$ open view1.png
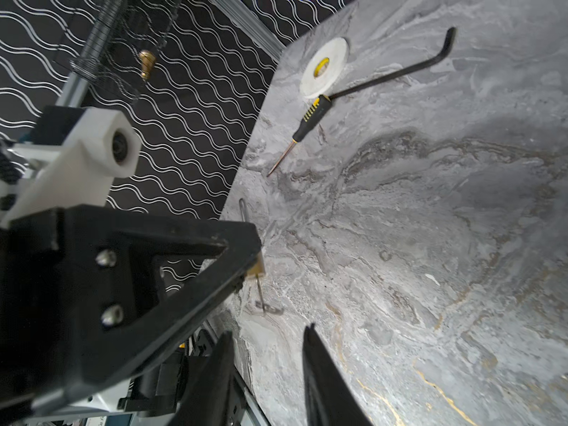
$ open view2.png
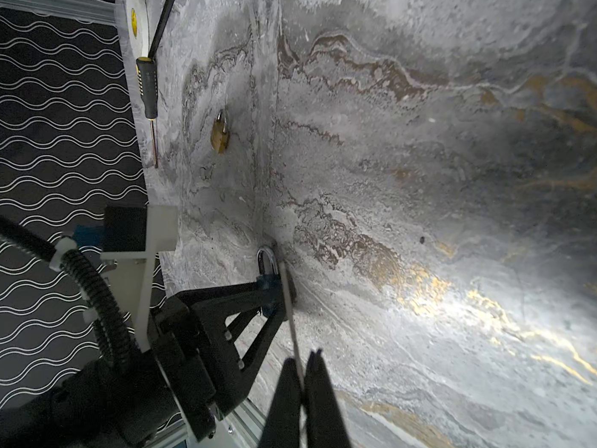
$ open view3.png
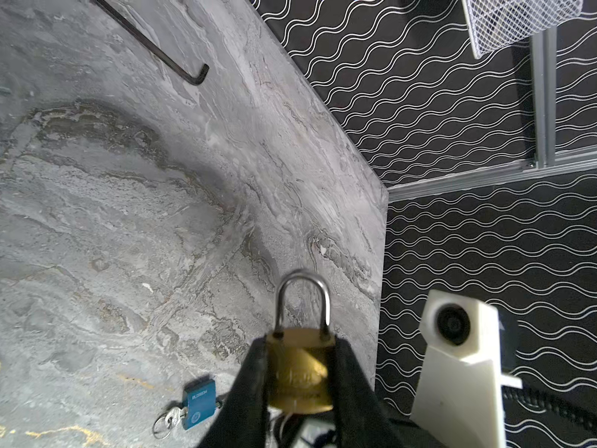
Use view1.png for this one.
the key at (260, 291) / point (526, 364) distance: 32.3 centimeters.
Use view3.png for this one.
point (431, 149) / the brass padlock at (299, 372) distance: 75.2 centimeters.
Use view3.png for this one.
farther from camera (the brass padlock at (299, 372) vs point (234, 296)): Point (234, 296).
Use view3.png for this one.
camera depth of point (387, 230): 86.1 centimeters.
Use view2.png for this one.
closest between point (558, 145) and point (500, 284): Point (558, 145).
